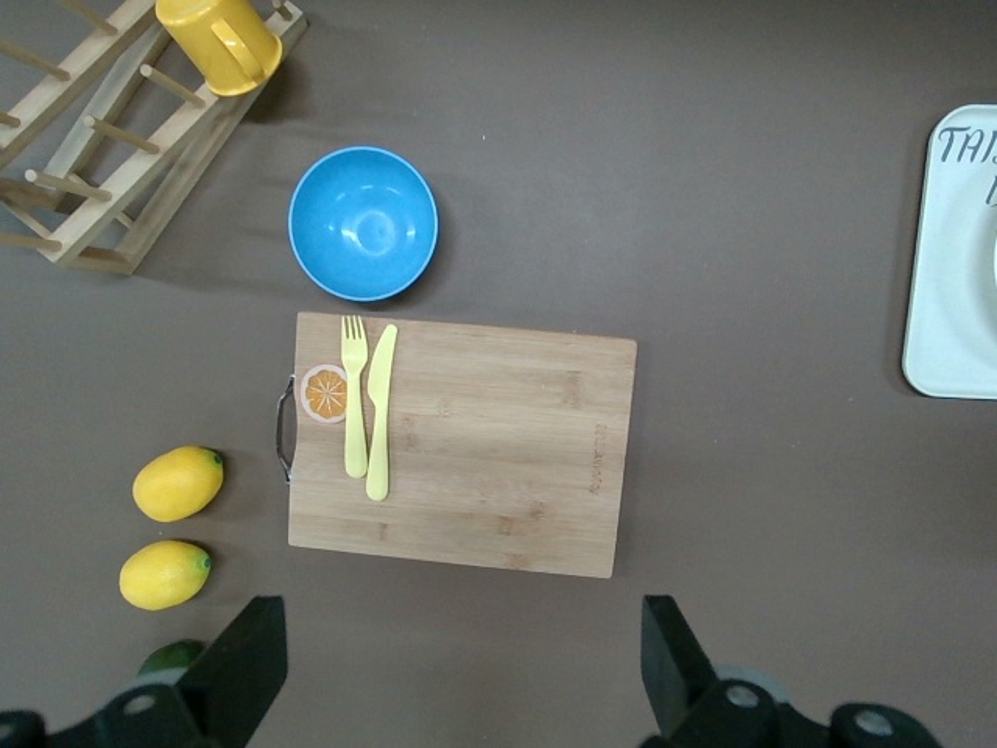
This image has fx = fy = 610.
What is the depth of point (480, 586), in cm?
61.4
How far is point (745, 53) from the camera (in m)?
0.553
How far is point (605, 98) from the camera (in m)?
0.563
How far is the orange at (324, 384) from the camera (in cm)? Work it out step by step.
Real span ≈ 5.5 cm
Opposite edges: (324, 365), (324, 421)
Apparent span = 421 - 365 = 56 px
Distance from the camera = focal length × real span / apparent span = 610 × 5.5 / 56 = 59.9 cm
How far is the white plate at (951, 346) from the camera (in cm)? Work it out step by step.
Real span ≈ 26.1 cm
Opposite edges: (950, 112), (950, 396)
Apparent span = 396 - 112 = 284 px
Distance from the camera = focal length × real span / apparent span = 610 × 26.1 / 284 = 56.1 cm
